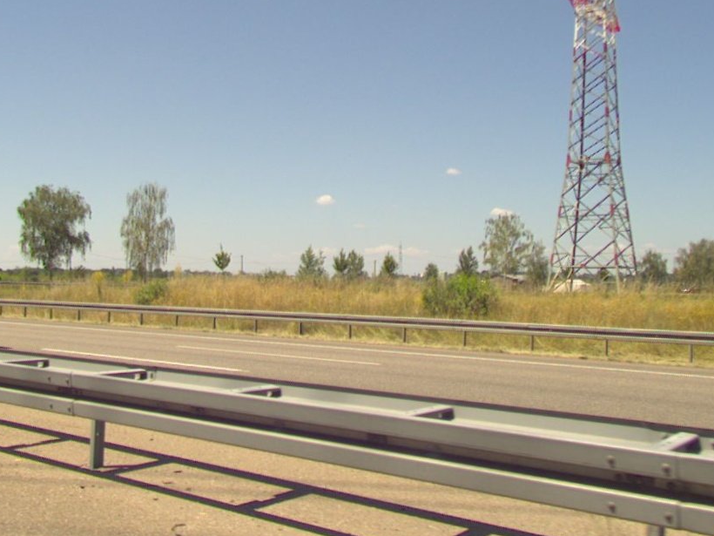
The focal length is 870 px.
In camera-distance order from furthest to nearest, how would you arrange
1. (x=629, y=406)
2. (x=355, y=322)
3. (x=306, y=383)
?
(x=355, y=322) → (x=306, y=383) → (x=629, y=406)

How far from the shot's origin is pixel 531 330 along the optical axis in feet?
77.4

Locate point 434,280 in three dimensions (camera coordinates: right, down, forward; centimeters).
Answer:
(249, 40, 2938)

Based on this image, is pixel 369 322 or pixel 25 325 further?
pixel 369 322

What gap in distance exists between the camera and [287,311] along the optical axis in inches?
1288

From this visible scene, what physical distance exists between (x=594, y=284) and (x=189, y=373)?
16682 mm

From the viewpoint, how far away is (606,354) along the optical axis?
74.4 ft

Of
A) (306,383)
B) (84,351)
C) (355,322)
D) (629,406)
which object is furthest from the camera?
(355,322)

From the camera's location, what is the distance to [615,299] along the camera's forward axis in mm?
27757

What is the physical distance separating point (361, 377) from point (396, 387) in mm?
1508

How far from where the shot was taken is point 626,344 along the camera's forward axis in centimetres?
2478

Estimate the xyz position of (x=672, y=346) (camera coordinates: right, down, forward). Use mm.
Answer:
(8130, 1976, 23618)

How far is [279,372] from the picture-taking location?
14.9 meters

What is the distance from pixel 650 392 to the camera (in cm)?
1403

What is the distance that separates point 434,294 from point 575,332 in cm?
731

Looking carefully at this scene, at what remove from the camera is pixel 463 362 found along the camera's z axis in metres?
19.6

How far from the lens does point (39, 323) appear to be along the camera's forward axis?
52.5ft

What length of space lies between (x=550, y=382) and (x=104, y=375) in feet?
24.6

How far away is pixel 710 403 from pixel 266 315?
17905 mm

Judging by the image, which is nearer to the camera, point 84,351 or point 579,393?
point 579,393

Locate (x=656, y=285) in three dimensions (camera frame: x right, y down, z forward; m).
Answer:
(8.76, 0.50, 26.80)

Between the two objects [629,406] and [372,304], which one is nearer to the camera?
[629,406]

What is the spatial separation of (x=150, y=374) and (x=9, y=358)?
411 cm
